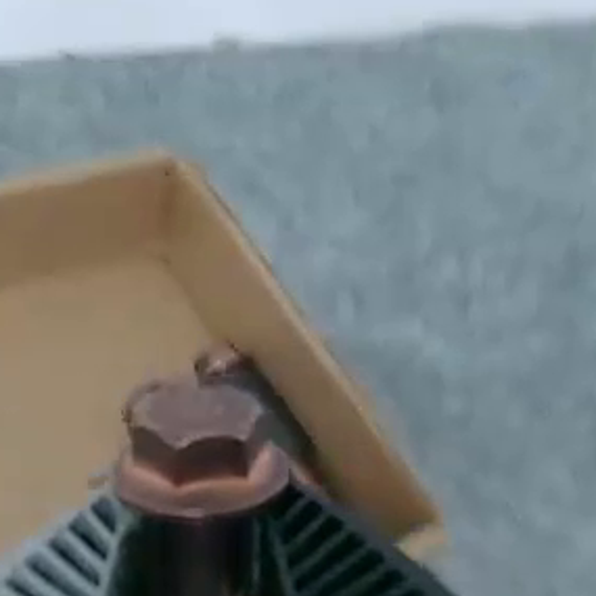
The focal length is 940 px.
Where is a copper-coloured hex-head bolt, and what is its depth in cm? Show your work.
Pixel: (197, 459)
Endpoints: (201, 383), (201, 515)
Apparent size = 515 - 383 = 132 px
True size ≈ 1.7 cm
Distance = focal length × true size / apparent size = 940 × 1.7 / 132 = 12.1 cm
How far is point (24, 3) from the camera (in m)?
0.426
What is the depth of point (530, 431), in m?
0.337
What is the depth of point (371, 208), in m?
0.402
